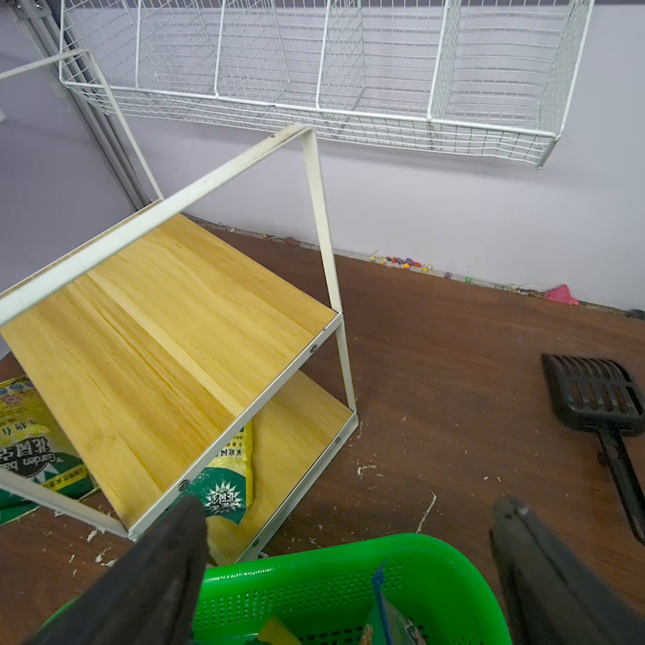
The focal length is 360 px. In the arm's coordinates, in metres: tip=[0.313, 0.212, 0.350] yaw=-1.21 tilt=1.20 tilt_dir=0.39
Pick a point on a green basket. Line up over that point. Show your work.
Green basket: at (312, 587)
Where the gripper would land: (371, 626)
Error right in the picture ≈ -0.048 m
Error up in the picture ≈ 0.020 m
Picture right, in the arm's axes = (cos(yaw), sin(yaw)) = (cos(-1.21), sin(-1.21)) = (0.353, -0.936)
Picture up, in the arm's axes = (-sin(yaw), cos(yaw)) = (0.936, 0.353)
Move = error right × picture right + error up × picture up = -0.048 × (0.353, -0.936) + 0.020 × (0.936, 0.353) = (0.002, 0.052) m
Target = tip + move = (0.313, 0.212) + (0.002, 0.052) = (0.315, 0.264) m
Length of the move = √(0.002² + 0.052²) = 0.052 m
Lined up already (within 0.02 m)? 0.052 ≥ 0.02, so no
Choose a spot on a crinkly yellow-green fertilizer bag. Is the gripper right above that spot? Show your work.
Crinkly yellow-green fertilizer bag: at (26, 446)
Where the gripper would land: (371, 626)
Error right in the picture ≈ -0.271 m
Error up in the picture ≈ 0.092 m
Picture right, in the arm's axes = (cos(yaw), sin(yaw)) = (cos(-1.21), sin(-1.21)) = (0.353, -0.936)
Picture up, in the arm's axes = (-sin(yaw), cos(yaw)) = (0.936, 0.353)
Move = error right × picture right + error up × picture up = -0.271 × (0.353, -0.936) + 0.092 × (0.936, 0.353) = (-0.010, 0.286) m
Target = tip + move = (0.313, 0.212) + (-0.010, 0.286) = (0.303, 0.498) m
Length of the move = √((-0.010)² + 0.286²) = 0.286 m
Lined up (within 0.02 m)? 0.286 ≥ 0.02, so no
